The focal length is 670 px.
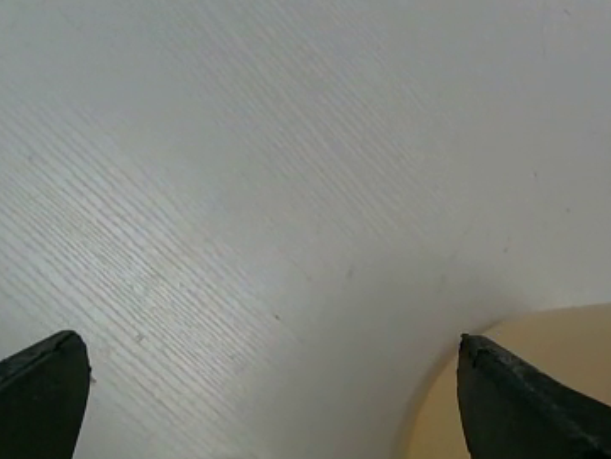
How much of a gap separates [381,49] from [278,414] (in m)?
0.223

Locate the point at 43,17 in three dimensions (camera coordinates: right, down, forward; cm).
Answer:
(-12.5, -10.1, 32.0)

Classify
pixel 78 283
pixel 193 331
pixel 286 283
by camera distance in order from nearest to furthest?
1. pixel 78 283
2. pixel 193 331
3. pixel 286 283

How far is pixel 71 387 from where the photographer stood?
0.442ft

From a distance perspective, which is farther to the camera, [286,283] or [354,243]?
[354,243]

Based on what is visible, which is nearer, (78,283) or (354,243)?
(78,283)

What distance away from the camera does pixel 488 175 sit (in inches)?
17.13

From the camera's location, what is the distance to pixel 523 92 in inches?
18.09

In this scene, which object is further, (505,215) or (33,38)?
(505,215)

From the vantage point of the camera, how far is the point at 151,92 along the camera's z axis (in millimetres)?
340

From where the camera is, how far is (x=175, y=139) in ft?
1.122

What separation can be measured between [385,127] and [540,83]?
0.455 ft

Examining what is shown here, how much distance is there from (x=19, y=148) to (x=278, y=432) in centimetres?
19.1

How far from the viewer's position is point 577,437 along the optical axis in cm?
8.6

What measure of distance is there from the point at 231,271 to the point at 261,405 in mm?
72

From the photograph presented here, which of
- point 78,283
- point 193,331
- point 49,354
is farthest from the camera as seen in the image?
point 193,331

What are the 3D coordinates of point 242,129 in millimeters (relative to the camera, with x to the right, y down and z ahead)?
(-34, -53, 360)

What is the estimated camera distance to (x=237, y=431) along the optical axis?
13.19 inches

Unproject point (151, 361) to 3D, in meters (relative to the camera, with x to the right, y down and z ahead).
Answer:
(-0.075, 0.065, 0.320)

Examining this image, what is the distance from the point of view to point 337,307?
1.220ft

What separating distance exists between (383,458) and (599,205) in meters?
0.247

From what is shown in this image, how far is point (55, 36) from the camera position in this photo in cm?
32.2

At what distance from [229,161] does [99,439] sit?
154 millimetres
